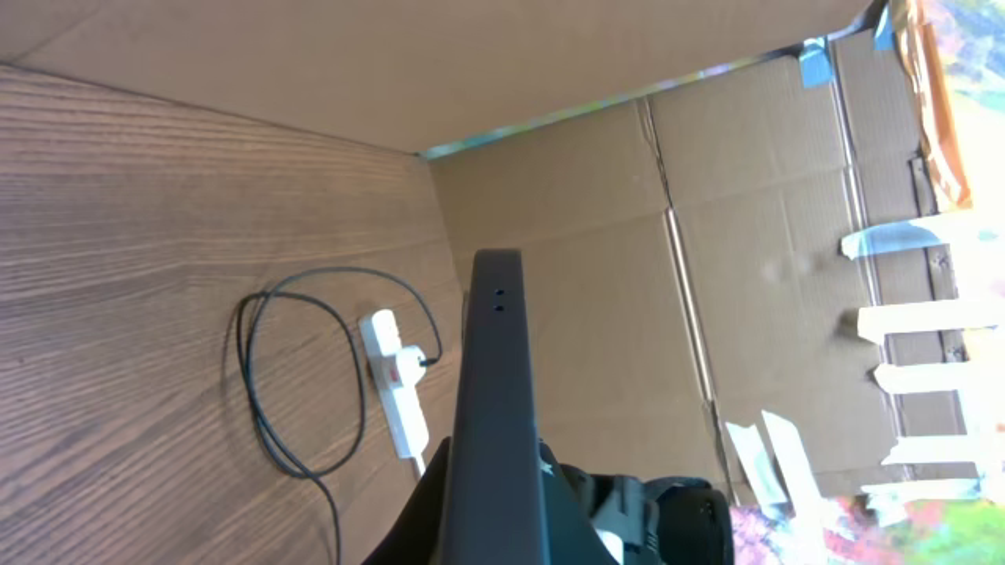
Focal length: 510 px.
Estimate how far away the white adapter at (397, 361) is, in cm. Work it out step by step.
Actual size ≈ 20.7 cm
Edge pixels: (382, 310), (424, 448)
Size in the image = √((424 − 382)² + (448 − 310)²) = 144 px
Distance = focal length × actual size ÷ size in the image = 510 × 20.7 ÷ 144 = 73.3 cm
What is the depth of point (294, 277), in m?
0.583
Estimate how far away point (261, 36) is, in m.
0.410
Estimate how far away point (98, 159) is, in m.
0.394
